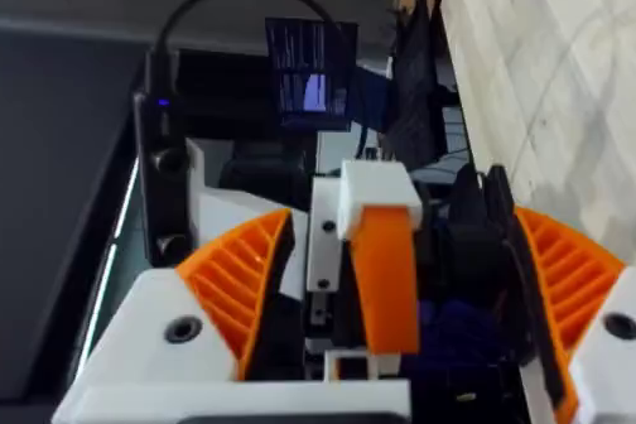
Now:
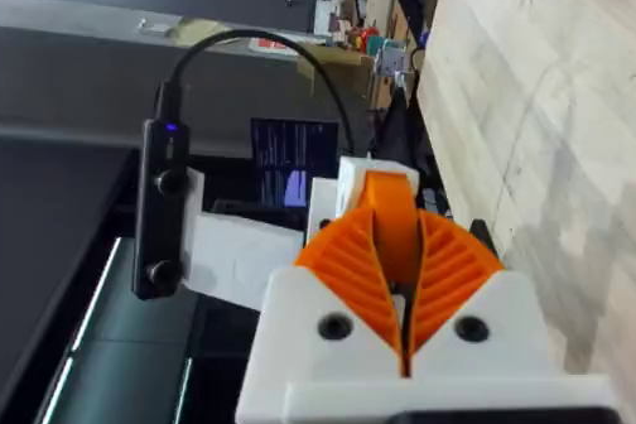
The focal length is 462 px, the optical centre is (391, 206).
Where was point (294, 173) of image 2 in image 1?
[313, 77]
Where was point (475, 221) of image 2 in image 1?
[494, 166]
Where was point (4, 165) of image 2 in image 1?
[22, 64]
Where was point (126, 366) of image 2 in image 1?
hidden
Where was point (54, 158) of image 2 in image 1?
[71, 56]
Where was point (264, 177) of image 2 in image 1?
[282, 80]
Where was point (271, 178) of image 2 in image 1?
[290, 82]
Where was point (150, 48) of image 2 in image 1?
out of view
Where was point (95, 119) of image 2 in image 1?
[106, 13]
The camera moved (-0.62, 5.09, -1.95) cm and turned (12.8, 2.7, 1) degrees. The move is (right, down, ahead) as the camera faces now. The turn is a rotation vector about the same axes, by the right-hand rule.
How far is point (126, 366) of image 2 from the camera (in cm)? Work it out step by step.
In image 1: hidden, so can't triangulate
Depth ≈ 294.3 cm
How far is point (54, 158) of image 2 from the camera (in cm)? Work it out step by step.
In image 1: (71, 56)
Lens distortion: small
Without the rotation = (71, 56) rotated by (-12.8, -2.7, -1) degrees = (51, 167)
Disparity in y = 167 − 158 = 9 px, too small to triangulate
Depth ≈ 280.7 cm
